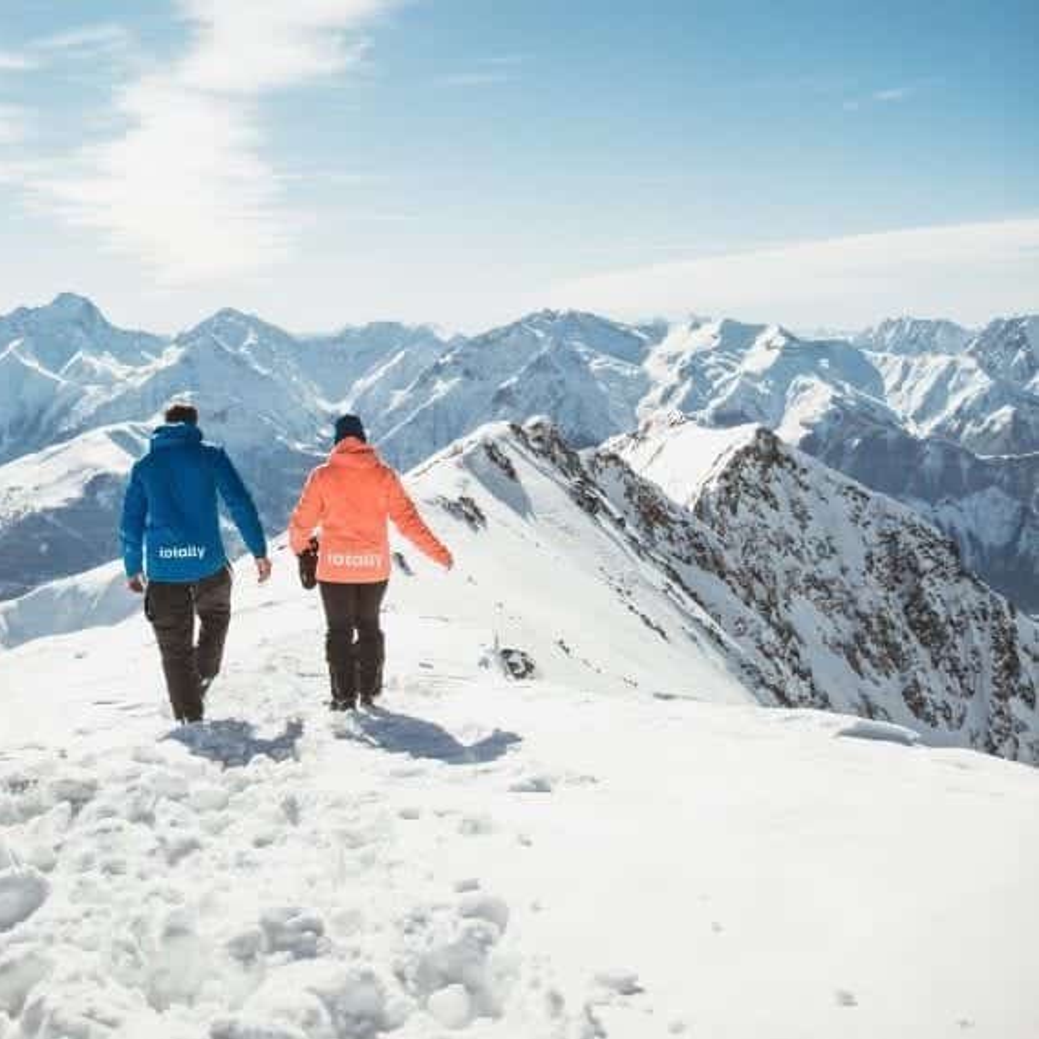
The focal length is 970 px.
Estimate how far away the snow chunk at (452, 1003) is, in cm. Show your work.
Edge pixels: (427, 1006), (472, 1006)
True size ~ 21.8 cm
Size in pixels = 472 - 427 = 45 px
Depth = focal length * true size / size in pixels = 970 * 21.8 / 45 = 469.9 cm
